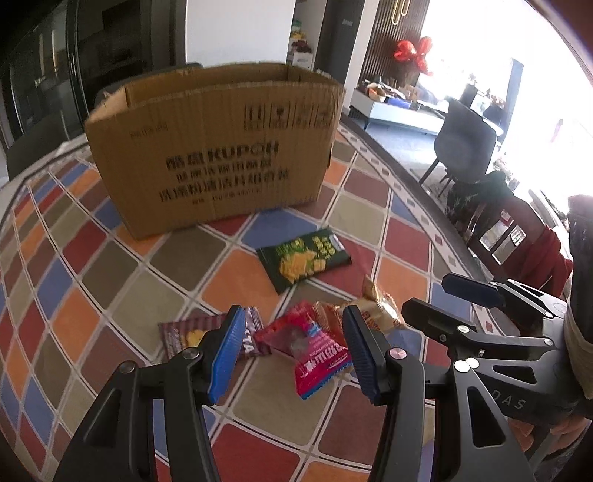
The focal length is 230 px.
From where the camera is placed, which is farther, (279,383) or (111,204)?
(111,204)

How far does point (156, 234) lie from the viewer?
22.3 centimetres

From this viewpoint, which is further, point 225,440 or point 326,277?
point 326,277

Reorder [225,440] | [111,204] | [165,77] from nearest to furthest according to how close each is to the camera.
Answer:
1. [225,440]
2. [165,77]
3. [111,204]

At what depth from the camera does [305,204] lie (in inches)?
11.15

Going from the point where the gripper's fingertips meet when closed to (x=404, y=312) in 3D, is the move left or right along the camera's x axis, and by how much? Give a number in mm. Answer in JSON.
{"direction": "right", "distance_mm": 72}

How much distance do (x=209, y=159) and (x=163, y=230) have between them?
4.01 inches

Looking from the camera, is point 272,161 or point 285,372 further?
point 272,161

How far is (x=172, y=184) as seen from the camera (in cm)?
18.1

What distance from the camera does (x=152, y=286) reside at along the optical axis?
0.641 feet

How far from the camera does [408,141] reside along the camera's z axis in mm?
2169

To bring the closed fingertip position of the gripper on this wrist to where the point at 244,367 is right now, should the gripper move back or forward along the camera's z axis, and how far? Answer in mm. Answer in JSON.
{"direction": "forward", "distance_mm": 39}

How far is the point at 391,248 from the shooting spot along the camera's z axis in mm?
262

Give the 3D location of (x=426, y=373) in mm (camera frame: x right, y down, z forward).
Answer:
(50, 45, 66)

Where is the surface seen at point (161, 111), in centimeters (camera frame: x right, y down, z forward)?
(-9.8, -10.3, 12.3)

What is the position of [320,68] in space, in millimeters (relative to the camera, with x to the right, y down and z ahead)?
(390, -2701, 2524)

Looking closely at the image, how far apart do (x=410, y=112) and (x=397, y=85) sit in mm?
373

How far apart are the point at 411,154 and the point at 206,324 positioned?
245.3cm

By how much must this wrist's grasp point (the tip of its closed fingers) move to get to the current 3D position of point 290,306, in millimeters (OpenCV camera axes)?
(-3, 16, 76)

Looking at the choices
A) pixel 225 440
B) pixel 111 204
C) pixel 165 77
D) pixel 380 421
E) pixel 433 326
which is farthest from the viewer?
pixel 111 204

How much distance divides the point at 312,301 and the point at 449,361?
0.544ft

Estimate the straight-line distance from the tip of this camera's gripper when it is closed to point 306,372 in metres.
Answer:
0.054

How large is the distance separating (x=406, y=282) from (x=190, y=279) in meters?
0.233

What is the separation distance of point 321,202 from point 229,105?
176 mm

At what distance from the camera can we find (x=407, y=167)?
1.801 metres

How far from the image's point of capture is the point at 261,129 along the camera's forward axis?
0.560 feet

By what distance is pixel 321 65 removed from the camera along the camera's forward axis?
2.491m
